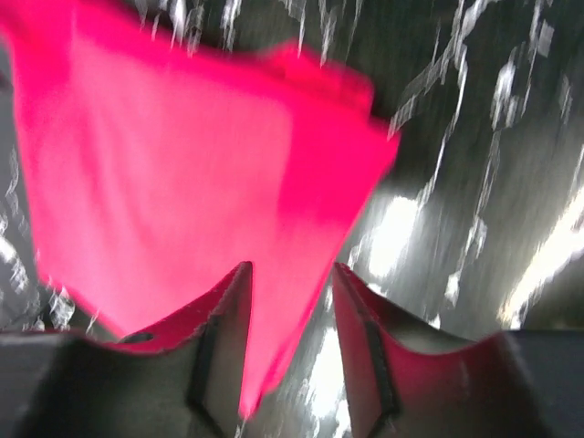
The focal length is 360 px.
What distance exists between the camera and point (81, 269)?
26.4cm

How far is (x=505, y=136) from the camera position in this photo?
158mm

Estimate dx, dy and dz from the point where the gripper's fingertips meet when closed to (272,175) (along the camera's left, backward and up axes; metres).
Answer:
(0.010, -0.033, 0.043)

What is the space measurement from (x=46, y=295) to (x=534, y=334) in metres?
0.419

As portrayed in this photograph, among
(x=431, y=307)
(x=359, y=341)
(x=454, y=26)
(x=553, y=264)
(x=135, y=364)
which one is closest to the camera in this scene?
(x=135, y=364)

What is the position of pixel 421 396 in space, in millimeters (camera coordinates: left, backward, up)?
(-19, -53, -26)

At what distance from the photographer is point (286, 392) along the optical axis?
0.938 feet

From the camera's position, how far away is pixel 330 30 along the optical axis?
0.537 feet

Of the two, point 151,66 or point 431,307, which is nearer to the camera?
point 151,66

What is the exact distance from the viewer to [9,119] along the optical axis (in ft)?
0.856

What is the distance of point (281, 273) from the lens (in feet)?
0.667

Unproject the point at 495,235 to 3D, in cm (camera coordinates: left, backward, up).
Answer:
(-10.0, -17.7, -0.6)

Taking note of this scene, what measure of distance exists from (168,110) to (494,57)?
156mm

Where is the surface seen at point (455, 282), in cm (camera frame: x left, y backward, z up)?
(-8.8, -19.6, -3.3)

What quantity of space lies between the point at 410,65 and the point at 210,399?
15.3 centimetres

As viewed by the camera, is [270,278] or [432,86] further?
[270,278]

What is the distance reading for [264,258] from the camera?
0.667 feet

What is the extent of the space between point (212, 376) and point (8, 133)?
296 mm

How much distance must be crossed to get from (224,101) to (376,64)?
0.245 feet

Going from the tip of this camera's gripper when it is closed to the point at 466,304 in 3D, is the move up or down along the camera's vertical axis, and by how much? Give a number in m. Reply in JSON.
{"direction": "down", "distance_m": 0.026}

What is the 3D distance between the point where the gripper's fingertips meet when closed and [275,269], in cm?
5.6

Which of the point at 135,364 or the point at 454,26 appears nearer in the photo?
the point at 135,364

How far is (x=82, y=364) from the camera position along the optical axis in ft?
0.118

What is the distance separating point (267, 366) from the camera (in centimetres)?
23.3

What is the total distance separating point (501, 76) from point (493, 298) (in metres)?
0.113

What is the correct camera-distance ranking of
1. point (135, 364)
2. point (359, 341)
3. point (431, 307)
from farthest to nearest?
point (431, 307), point (359, 341), point (135, 364)

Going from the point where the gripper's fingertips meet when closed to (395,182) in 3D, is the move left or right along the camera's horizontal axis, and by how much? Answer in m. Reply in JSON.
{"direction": "right", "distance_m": 0.053}
